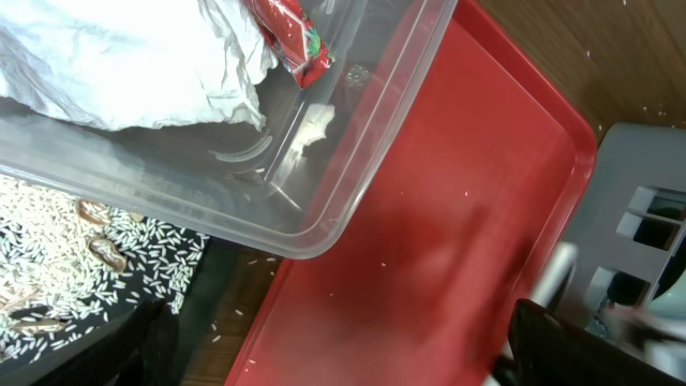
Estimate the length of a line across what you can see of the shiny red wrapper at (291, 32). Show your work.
Physical span ≈ 2.8 cm
Edges: (272, 45), (310, 21)
Apparent span = sqrt((310 - 272)^2 + (45 - 21)^2) = 45 px
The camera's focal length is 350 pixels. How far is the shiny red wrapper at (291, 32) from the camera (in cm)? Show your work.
Distance = focal length * physical span / apparent span = 350 * 2.8 / 45 = 21.8 cm
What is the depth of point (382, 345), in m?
0.330
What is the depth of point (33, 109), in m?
0.154
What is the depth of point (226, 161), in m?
0.223
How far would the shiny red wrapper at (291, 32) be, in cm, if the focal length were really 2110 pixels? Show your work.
Distance = focal length * physical span / apparent span = 2110 * 2.8 / 45 = 131.3 cm
